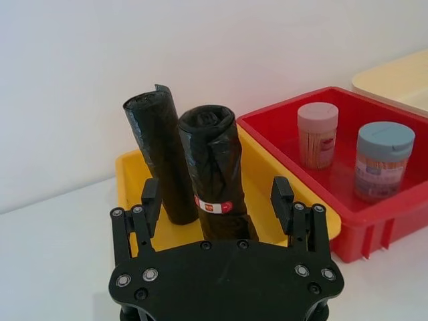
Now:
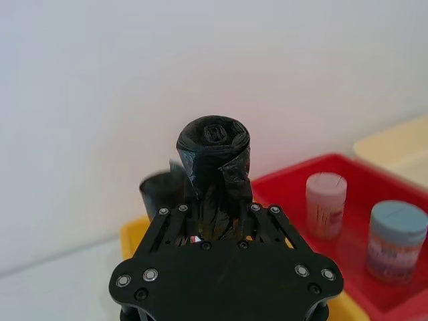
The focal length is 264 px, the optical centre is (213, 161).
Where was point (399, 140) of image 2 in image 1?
[403, 71]
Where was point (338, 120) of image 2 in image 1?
[337, 52]
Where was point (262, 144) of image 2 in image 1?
[256, 80]
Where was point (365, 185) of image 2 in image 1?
[361, 115]
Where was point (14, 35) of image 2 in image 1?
out of view
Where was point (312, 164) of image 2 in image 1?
[308, 98]
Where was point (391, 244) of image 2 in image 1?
[376, 161]
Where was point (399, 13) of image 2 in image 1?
out of view
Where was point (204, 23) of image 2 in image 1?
out of view
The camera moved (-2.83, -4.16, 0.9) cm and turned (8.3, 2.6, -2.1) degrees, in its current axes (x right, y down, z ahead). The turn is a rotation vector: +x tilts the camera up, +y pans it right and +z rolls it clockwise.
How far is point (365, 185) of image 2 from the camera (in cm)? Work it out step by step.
In image 1: (361, 115)
Lens distortion: small
Without the rotation = (361, 115) rotated by (-8.3, -2.6, 2.1) degrees = (345, 159)
Disparity in y = 159 - 185 = -26 px
Pixels from centre = 159 - 161 = -2 px
Depth = (focal length * move down - pixels from centre * move ahead) / disparity = (264 * (-4.16) - (-2) * 0.9) / (-26) = (-1098.24 - (-1.8)) / (-26) = -1096.44 / (-26) = 42.2 cm
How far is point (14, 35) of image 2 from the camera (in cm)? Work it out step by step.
In image 1: out of view, so can't triangulate
Depth ~ 29.0 cm
